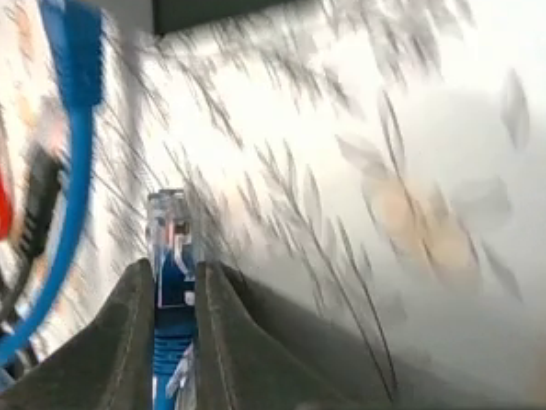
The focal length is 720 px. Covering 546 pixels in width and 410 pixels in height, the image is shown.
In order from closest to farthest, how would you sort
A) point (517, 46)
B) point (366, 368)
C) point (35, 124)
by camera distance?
point (517, 46), point (366, 368), point (35, 124)

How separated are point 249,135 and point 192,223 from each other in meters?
0.036

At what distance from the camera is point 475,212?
8.7cm

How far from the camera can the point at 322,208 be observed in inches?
4.39

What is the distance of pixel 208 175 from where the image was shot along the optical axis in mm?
138

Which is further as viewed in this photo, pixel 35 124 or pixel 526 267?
pixel 35 124

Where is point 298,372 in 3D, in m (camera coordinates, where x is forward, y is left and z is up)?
(0.091, -0.003, -0.021)

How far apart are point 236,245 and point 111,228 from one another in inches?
2.75

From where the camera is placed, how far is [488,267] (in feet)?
0.288

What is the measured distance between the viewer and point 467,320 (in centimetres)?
9.4

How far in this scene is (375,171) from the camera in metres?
0.098

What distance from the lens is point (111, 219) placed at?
19.5 cm

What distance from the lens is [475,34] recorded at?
78 mm

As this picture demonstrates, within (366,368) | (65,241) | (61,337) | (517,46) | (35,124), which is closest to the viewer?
(517,46)

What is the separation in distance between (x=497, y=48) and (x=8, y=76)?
198 millimetres

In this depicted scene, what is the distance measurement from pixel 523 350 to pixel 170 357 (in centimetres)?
6.9

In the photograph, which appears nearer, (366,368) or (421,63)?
(421,63)

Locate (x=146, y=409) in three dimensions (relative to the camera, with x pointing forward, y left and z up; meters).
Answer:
(0.076, 0.014, -0.022)

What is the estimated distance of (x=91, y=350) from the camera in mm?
94

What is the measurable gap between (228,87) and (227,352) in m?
0.047

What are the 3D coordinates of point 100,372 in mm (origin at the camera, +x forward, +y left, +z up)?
(87, 21, -21)

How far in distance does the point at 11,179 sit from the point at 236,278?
173mm
